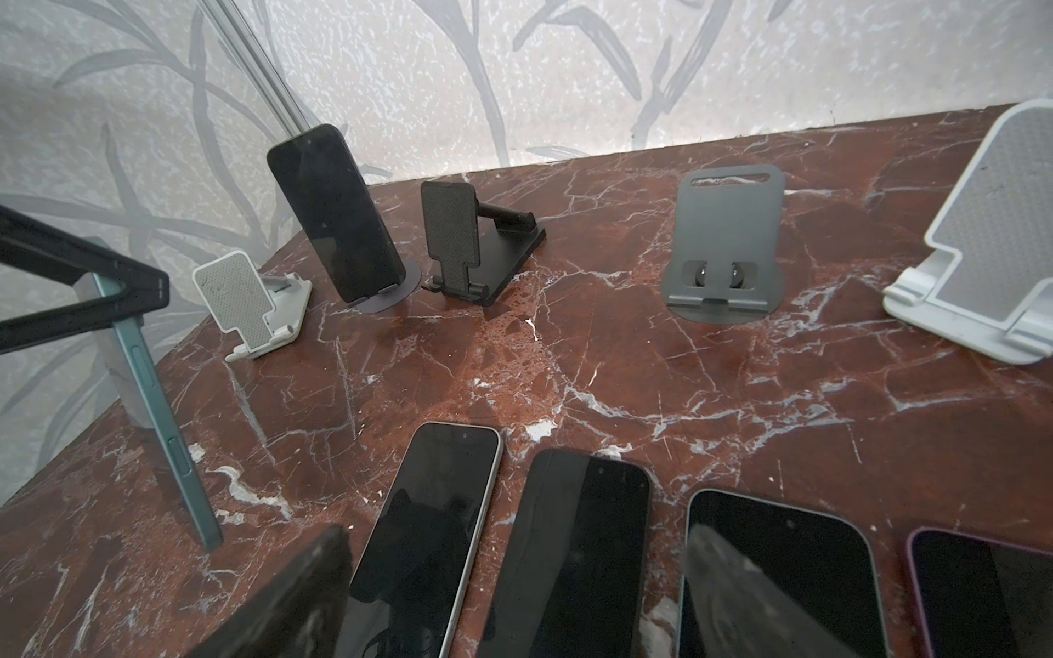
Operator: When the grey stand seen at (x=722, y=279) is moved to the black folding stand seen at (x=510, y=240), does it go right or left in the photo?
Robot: left
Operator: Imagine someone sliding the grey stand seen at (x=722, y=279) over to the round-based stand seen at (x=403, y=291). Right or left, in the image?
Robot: left
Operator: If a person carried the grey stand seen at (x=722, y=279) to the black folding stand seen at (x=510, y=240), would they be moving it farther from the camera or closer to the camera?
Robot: farther
